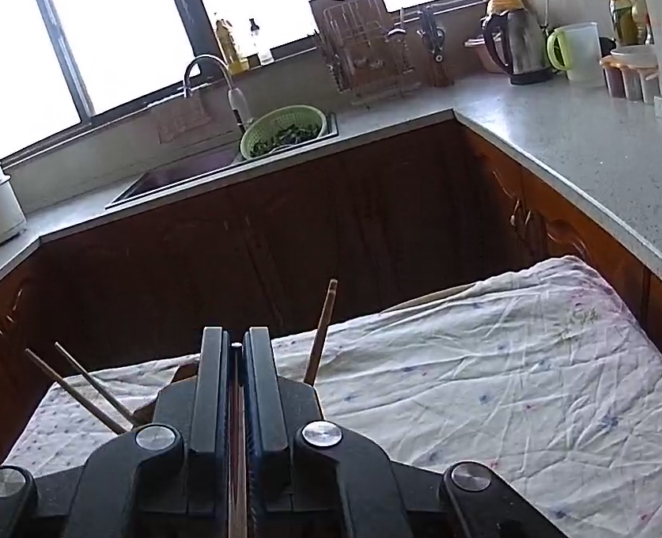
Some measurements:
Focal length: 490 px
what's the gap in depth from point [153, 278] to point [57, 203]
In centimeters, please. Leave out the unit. 39
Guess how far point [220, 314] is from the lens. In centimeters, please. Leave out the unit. 161
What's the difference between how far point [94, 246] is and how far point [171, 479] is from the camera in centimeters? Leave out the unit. 140
